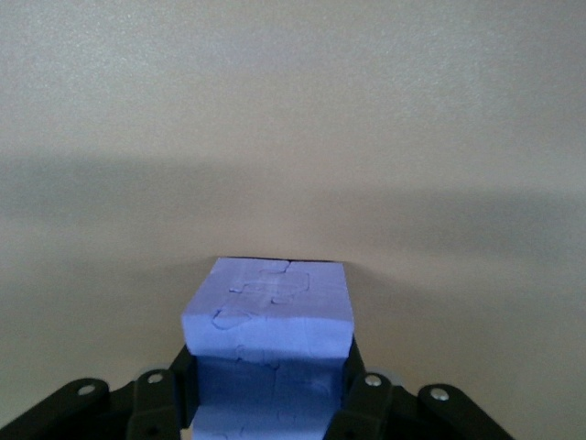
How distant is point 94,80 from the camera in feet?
0.529

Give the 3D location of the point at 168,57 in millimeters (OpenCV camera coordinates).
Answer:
(-57, -75, 159)

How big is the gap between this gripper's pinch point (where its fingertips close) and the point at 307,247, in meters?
0.056

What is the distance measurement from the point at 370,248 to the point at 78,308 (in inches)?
6.32

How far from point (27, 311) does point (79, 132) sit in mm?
104

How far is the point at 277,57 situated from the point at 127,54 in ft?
0.222

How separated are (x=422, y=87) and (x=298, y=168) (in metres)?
0.067

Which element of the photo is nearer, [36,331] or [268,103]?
[268,103]

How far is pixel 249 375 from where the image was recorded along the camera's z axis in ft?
0.425

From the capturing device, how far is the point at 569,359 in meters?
0.197

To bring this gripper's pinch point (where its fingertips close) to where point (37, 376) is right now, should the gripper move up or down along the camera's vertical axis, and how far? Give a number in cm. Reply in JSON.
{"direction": "down", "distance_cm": 2.6}

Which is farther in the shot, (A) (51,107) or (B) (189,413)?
(A) (51,107)

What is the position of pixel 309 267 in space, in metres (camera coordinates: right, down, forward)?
(0.006, 0.021, 0.173)

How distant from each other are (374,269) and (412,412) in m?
0.085

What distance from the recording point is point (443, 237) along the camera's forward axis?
0.179 metres

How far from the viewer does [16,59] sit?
0.523 feet

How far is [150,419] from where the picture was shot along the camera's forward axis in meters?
0.087

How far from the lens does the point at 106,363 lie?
201 mm

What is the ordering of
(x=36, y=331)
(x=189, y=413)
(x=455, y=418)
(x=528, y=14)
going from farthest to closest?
(x=36, y=331), (x=528, y=14), (x=189, y=413), (x=455, y=418)

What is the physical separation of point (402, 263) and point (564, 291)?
0.089 metres

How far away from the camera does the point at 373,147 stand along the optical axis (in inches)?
6.61

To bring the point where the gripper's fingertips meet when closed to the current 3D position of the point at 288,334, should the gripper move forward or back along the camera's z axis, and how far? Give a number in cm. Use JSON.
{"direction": "back", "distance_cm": 3.9}

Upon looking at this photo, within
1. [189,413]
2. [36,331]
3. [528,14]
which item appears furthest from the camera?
[36,331]

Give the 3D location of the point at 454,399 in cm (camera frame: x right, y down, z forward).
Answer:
(4.6, 5.1, 10.3)

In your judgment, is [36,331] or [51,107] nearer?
[51,107]

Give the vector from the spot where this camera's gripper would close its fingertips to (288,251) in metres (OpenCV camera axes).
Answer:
(0.007, -0.048, 0.018)

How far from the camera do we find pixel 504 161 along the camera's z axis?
0.169 meters
